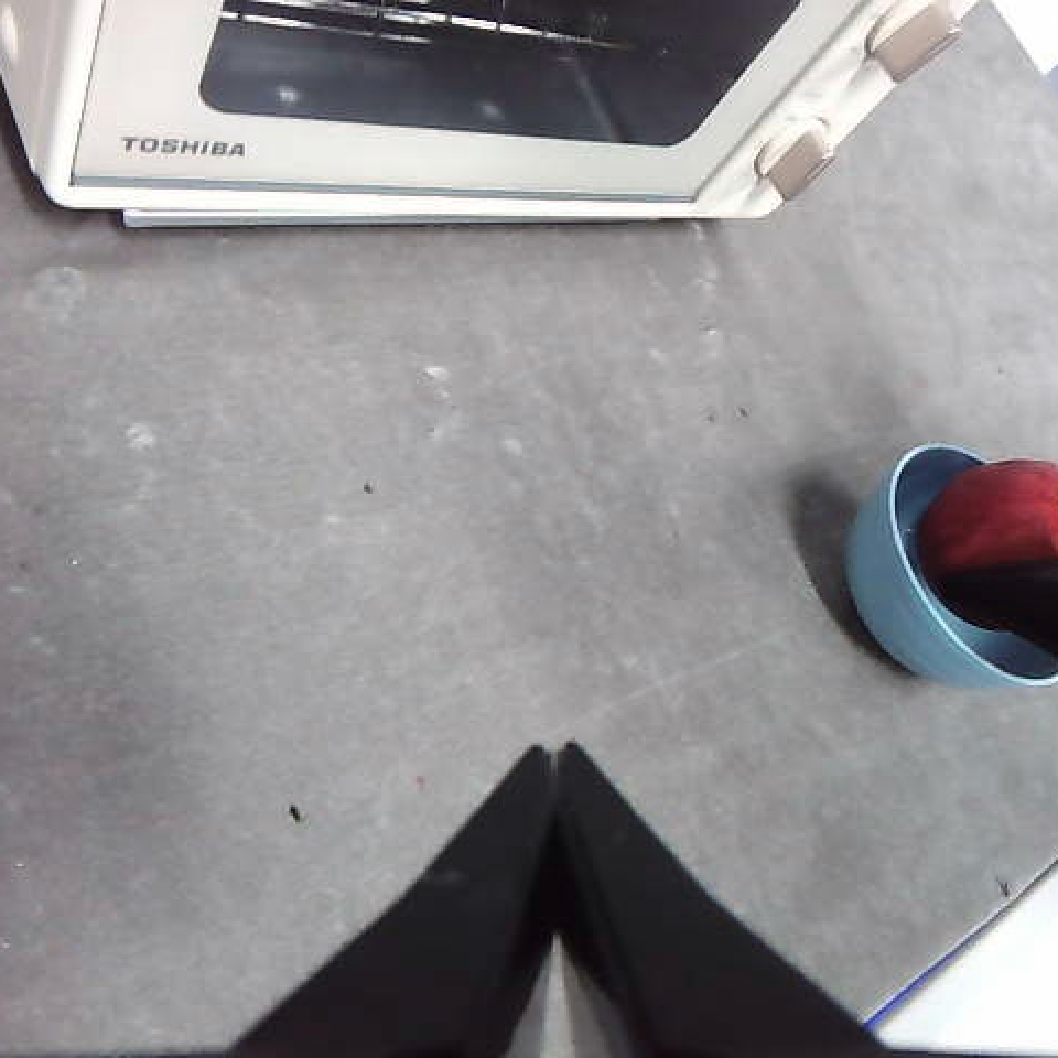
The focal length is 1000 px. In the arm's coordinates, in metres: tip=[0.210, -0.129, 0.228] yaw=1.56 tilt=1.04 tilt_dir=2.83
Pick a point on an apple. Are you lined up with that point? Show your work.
Apple: at (1001, 514)
Going straight down, the gripper lands at: (223, 1035)
Error right in the image ~ 0.280 m
Error up in the image ~ 0.211 m
Image right, in the arm's axes = (cos(yaw), sin(yaw)) = (cos(1.56), sin(1.56)) = (0.011, 1.000)
Image up, in the arm's axes = (-sin(yaw), cos(yaw)) = (-1.000, 0.011)
Move = error right * image right + error up * image up = 0.280 * (0.011, 1.000) + 0.211 * (-1.000, 0.011) = (-0.208, 0.282) m
Target = tip + move = (0.210, -0.129) + (-0.208, 0.282) = (0.002, 0.153) m
Distance to move = sqrt((-0.208)**2 + 0.282**2) = 0.350 m
Lined up (within 0.02 m)? 0.350 >= 0.02, so no
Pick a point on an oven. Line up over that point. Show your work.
Oven: at (428, 113)
Going straight down, the gripper lands at: (223, 1035)
Error right in the image ~ 0.001 m
Error up in the image ~ 0.294 m
Image right, in the arm's axes = (cos(yaw), sin(yaw)) = (cos(1.56), sin(1.56)) = (0.011, 1.000)
Image up, in the arm's axes = (-sin(yaw), cos(yaw)) = (-1.000, 0.011)
Move = error right * image right + error up * image up = 0.001 * (0.011, 1.000) + 0.294 * (-1.000, 0.011) = (-0.294, 0.004) m
Target = tip + move = (0.210, -0.129) + (-0.294, 0.004) = (-0.084, -0.125) m
Distance to move = sqrt((-0.294)**2 + 0.004**2) = 0.294 m
Already lined up (within 0.02 m)? 0.294 >= 0.02, so no
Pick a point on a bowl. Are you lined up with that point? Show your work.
Bowl: at (904, 598)
Going straight down, the gripper lands at: (223, 1035)
Error right in the image ~ 0.242 m
Error up in the image ~ 0.175 m
Image right, in the arm's axes = (cos(yaw), sin(yaw)) = (cos(1.56), sin(1.56)) = (0.011, 1.000)
Image up, in the arm's axes = (-sin(yaw), cos(yaw)) = (-1.000, 0.011)
Move = error right * image right + error up * image up = 0.242 * (0.011, 1.000) + 0.175 * (-1.000, 0.011) = (-0.172, 0.244) m
Target = tip + move = (0.210, -0.129) + (-0.172, 0.244) = (0.038, 0.115) m
Distance to move = sqrt((-0.172)**2 + 0.244**2) = 0.299 m
Lined up (within 0.02 m)? 0.299 >= 0.02, so no
